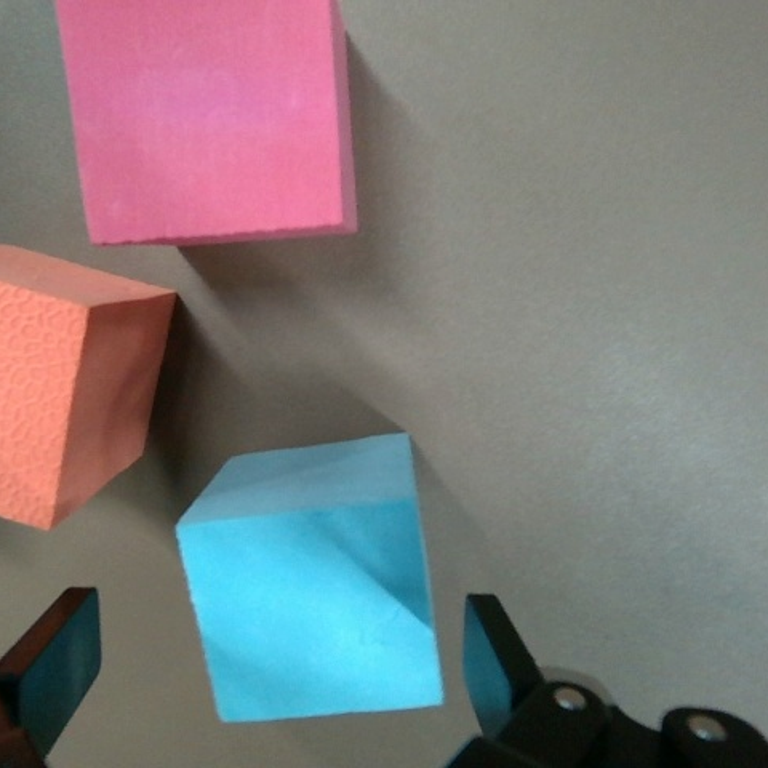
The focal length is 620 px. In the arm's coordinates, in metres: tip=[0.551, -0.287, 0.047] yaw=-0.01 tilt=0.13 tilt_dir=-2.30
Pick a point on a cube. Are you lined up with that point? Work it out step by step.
Cube: pixel (5, 364)
Spot straight below the gripper: (282, 625)
Error right in the picture ≈ -0.064 m
Error up in the picture ≈ 0.072 m
Picture right, in the arm's axes = (cos(yaw), sin(yaw)) = (cos(-0.01), sin(-0.01)) = (1.000, -0.010)
Picture up, in the arm's axes = (-sin(yaw), cos(yaw)) = (0.010, 1.000)
Move = error right × picture right + error up × picture up = -0.064 × (1.000, -0.010) + 0.072 × (0.010, 1.000) = (-0.063, 0.073) m
Goal = tip + move = (0.551, -0.287) + (-0.063, 0.073) = (0.488, -0.214) m
Length of the move = √((-0.063)² + 0.073²) = 0.096 m
Lined up (within 0.02 m)? 0.096 ≥ 0.02, so no
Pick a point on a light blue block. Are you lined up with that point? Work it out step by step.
Light blue block: pixel (304, 559)
Spot straight below the gripper: (282, 625)
Error right in the picture ≈ 0.007 m
Error up in the picture ≈ 0.022 m
Picture right, in the arm's axes = (cos(yaw), sin(yaw)) = (cos(-0.01), sin(-0.01)) = (1.000, -0.010)
Picture up, in the arm's axes = (-sin(yaw), cos(yaw)) = (0.010, 1.000)
Move = error right × picture right + error up × picture up = 0.007 × (1.000, -0.010) + 0.022 × (0.010, 1.000) = (0.007, 0.022) m
Goal = tip + move = (0.551, -0.287) + (0.007, 0.022) = (0.558, -0.265) m
Length of the move = √(0.007² + 0.022²) = 0.023 m
Lined up (within 0.02 m)? 0.023 ≥ 0.02, so no
